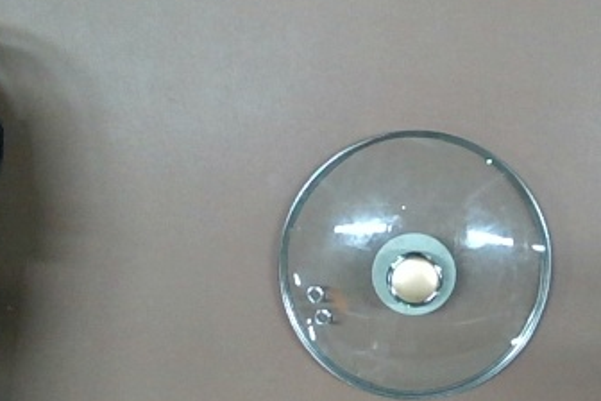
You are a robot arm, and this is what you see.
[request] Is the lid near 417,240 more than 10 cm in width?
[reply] Yes
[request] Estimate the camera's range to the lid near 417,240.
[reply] About 58.2 cm
